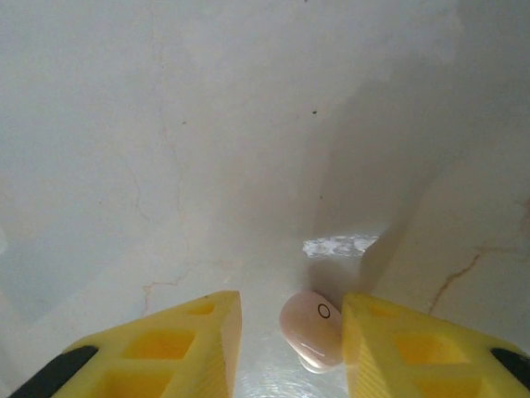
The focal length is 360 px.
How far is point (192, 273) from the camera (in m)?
0.130
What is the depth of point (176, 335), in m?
0.070
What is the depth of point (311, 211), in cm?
9.2
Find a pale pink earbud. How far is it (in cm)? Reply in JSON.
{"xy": [309, 319], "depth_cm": 9.6}
